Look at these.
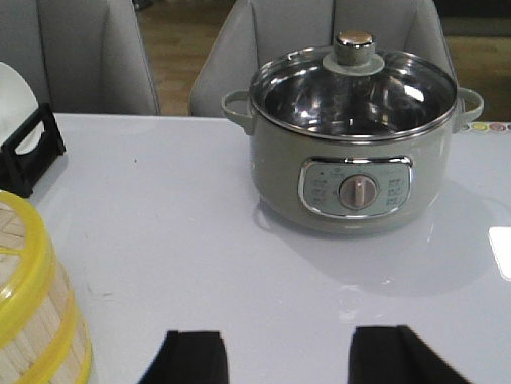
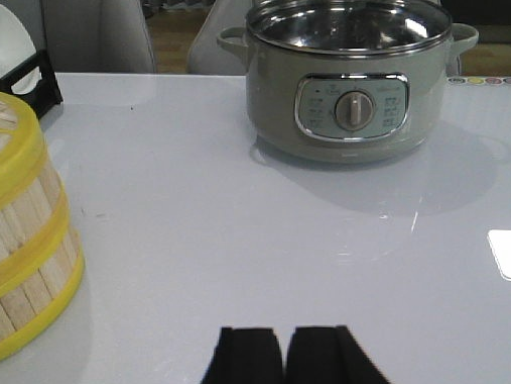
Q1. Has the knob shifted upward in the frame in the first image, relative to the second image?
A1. No

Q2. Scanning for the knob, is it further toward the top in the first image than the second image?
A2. No

